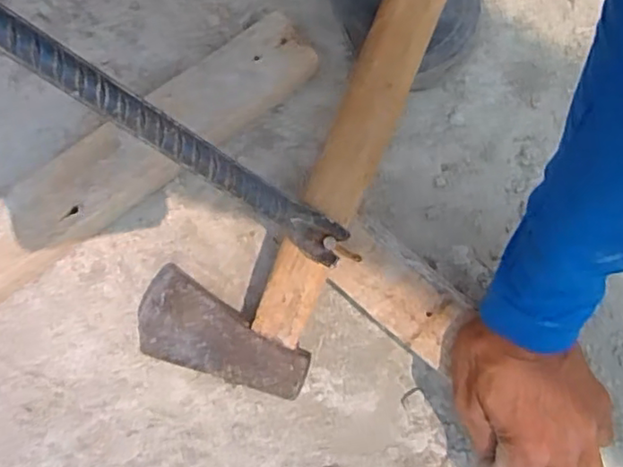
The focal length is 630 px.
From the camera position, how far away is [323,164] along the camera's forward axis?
0.427 metres

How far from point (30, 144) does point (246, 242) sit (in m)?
0.190

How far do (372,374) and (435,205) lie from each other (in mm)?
136

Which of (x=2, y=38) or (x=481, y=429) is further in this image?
(x=481, y=429)

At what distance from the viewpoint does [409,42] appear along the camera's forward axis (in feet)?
1.384

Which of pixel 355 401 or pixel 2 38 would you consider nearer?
pixel 2 38

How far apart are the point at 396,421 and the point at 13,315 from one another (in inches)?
11.57

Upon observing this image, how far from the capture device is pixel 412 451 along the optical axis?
0.461 metres

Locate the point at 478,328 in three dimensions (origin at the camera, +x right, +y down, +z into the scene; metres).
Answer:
(0.105, 0.059, 0.400)

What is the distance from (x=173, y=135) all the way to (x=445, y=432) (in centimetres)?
28.6

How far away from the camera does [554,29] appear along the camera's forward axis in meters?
0.503

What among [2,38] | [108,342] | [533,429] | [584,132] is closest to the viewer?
[584,132]

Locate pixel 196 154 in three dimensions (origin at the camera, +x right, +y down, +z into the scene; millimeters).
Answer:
(-68, -47, 371)

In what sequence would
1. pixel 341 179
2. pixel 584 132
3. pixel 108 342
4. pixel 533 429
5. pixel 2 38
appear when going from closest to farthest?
pixel 584 132, pixel 2 38, pixel 533 429, pixel 341 179, pixel 108 342

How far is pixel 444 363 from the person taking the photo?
1.425 feet

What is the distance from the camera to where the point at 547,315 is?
0.367 meters

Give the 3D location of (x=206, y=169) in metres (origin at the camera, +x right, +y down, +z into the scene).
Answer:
(-0.063, -0.039, 0.378)

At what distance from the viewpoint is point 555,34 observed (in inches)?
19.76

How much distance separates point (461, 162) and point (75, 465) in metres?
0.364

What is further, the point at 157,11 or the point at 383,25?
the point at 157,11

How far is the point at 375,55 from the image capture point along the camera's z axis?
1.395 feet

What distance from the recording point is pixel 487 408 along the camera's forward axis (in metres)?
0.389

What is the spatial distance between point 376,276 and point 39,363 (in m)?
0.257
